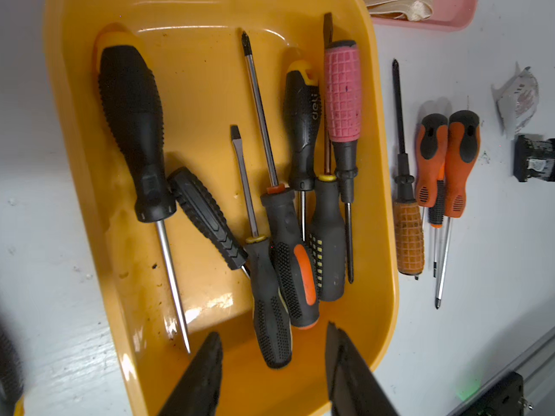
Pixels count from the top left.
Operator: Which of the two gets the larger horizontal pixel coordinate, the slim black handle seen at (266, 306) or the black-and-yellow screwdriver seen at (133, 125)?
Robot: the slim black handle
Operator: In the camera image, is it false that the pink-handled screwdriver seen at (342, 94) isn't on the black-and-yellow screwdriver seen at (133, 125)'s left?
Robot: no
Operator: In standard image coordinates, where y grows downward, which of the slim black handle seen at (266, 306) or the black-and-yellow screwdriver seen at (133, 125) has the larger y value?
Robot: the slim black handle
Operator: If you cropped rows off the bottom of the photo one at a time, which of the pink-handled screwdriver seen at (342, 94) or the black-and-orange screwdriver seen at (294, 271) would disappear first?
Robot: the black-and-orange screwdriver
